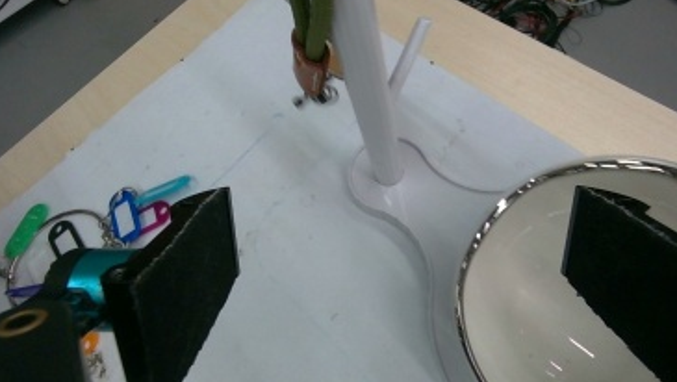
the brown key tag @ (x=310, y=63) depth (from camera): 15.8 cm
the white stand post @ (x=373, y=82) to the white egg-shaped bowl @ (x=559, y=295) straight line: 15.9 cm
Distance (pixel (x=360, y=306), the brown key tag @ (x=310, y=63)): 16.4 cm
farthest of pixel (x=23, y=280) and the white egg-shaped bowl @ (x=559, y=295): pixel (x=23, y=280)
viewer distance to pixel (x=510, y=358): 21.0 cm
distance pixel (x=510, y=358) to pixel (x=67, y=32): 179.5 cm
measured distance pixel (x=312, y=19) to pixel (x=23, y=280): 33.0 cm
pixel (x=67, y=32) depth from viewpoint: 149.3 cm
